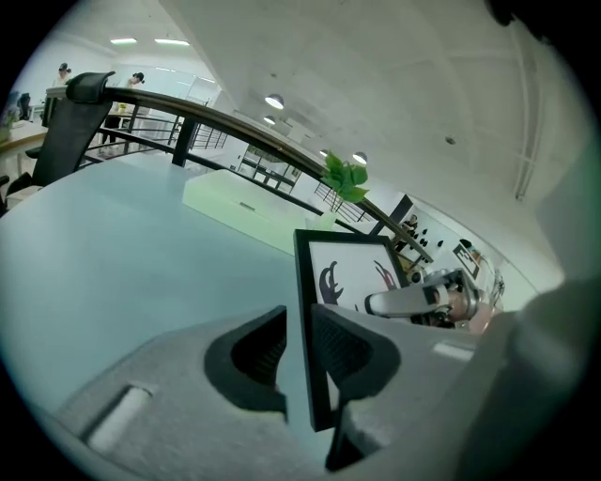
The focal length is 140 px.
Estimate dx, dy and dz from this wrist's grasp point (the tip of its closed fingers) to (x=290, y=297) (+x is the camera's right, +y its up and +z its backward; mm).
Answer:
(-24, -54, -125)

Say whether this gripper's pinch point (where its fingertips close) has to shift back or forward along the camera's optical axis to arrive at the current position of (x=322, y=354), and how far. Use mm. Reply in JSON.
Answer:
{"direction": "back", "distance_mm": 22}

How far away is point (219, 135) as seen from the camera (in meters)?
3.903

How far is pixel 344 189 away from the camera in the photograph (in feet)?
1.292

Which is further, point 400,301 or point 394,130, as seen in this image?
point 394,130

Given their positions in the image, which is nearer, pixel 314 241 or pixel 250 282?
pixel 314 241

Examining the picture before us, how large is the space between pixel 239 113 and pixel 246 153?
159.8 cm

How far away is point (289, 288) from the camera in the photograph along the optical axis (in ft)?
0.828

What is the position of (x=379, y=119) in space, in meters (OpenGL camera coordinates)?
(2.106, 3.079, -2.791)

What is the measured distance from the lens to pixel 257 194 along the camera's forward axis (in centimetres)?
39.8

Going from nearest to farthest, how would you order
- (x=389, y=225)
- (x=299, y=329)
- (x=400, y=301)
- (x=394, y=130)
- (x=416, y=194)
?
1. (x=400, y=301)
2. (x=299, y=329)
3. (x=389, y=225)
4. (x=394, y=130)
5. (x=416, y=194)

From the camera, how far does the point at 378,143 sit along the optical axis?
144.21 inches

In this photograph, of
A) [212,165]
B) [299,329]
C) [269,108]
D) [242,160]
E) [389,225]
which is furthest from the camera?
[242,160]

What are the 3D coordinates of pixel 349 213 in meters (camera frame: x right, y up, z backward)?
(1.923, 0.873, -5.244)

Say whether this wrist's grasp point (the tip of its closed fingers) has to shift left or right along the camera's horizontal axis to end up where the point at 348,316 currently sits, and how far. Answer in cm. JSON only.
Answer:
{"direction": "right", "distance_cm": 2.3}

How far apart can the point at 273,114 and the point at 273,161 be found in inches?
73.40

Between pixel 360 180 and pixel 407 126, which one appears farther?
pixel 407 126

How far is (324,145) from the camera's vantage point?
17.276ft

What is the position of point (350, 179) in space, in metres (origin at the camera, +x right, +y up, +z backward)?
(0.143, 0.159, -0.369)

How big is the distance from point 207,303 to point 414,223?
493.4 cm

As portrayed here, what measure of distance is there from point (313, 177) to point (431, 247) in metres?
5.604

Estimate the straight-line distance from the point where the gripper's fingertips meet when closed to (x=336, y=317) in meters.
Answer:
0.033

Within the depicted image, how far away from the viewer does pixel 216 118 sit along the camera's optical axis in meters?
0.434

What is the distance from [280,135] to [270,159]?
1033mm

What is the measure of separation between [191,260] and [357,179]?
17.56 inches

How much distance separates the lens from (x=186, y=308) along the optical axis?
0.129 m

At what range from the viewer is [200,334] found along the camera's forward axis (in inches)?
2.07
